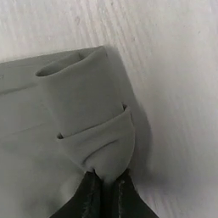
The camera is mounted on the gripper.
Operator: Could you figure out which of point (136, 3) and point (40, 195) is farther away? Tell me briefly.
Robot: Point (40, 195), I'd say.
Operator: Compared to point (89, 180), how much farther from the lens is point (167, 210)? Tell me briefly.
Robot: Looks like 2.4 centimeters.
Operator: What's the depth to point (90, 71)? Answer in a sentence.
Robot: That's 13.2 centimeters.
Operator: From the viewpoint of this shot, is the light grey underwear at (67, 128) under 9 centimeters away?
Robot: No.
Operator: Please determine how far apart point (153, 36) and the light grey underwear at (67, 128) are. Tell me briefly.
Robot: Roughly 5.1 centimeters.
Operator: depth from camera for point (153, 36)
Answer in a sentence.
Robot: It's about 13.1 centimeters away.
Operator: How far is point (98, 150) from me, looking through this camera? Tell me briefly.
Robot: About 13.7 centimeters.
